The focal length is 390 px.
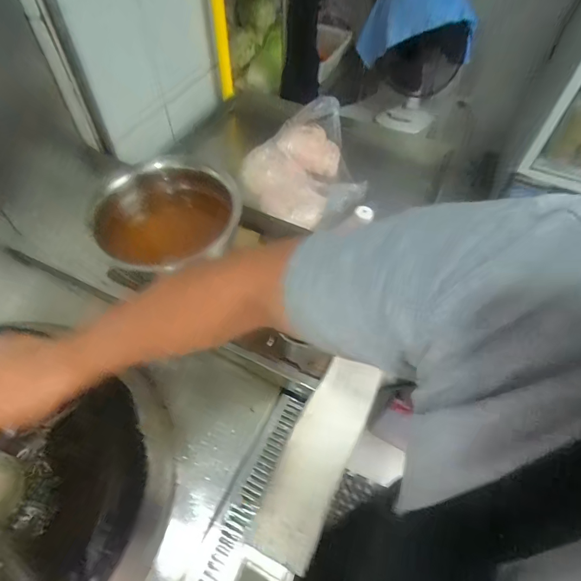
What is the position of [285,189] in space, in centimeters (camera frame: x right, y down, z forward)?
(-1.2, -24.3, 93.7)

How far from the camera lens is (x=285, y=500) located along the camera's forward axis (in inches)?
22.74

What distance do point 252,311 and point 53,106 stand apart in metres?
0.805

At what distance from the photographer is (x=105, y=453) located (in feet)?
1.957

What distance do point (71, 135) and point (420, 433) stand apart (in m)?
1.004

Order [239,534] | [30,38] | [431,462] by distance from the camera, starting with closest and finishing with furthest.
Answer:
1. [431,462]
2. [239,534]
3. [30,38]

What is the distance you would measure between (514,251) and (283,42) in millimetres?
1300

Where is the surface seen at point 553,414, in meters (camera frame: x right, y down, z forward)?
(0.119, 0.056, 0.176)

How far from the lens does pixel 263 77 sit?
1.335m

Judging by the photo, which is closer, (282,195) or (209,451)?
(209,451)

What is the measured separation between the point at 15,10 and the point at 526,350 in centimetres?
99.7

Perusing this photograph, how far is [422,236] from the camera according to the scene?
0.737ft

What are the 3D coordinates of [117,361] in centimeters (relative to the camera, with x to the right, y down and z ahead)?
(-17.1, 7.0, 38.5)

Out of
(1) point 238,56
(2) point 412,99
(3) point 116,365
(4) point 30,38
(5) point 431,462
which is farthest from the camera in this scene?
(2) point 412,99

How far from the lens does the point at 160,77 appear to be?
1285 mm

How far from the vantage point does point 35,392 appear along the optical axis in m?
0.381

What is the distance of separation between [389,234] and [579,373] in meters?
0.120

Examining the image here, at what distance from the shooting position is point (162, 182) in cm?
76.3

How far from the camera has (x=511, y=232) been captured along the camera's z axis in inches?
7.92

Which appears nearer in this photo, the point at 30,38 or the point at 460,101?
the point at 30,38

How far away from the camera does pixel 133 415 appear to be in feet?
2.041

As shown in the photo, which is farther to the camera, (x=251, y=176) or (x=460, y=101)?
(x=460, y=101)

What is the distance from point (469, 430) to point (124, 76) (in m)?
1.525
